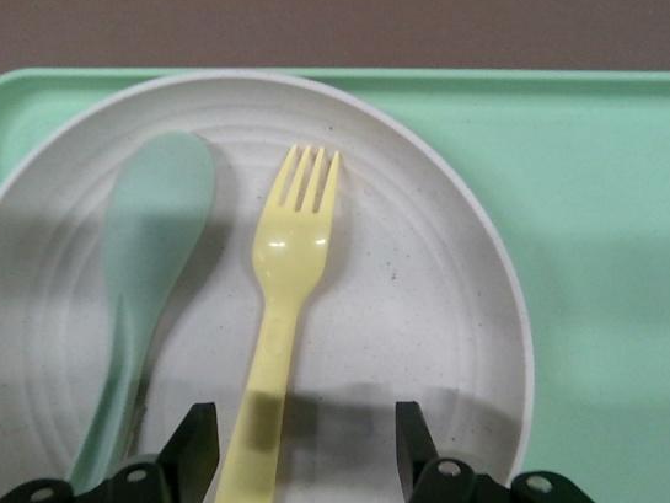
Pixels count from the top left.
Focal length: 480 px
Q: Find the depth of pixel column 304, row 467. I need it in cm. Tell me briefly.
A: Roughly 17.4 cm from the viewpoint.
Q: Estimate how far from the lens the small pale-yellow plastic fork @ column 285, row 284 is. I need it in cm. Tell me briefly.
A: About 16.4 cm from the camera.
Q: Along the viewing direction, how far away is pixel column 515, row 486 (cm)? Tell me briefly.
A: Roughly 10.5 cm from the viewpoint.
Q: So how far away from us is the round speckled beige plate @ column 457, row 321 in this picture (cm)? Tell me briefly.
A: I'd estimate 16.4 cm.
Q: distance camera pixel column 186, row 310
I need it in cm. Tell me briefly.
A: Depth: 17.8 cm.
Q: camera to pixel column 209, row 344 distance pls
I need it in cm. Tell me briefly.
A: Close to 17.7 cm.
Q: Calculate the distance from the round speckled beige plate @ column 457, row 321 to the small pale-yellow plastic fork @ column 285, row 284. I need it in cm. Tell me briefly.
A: It comes to 6.1 cm.
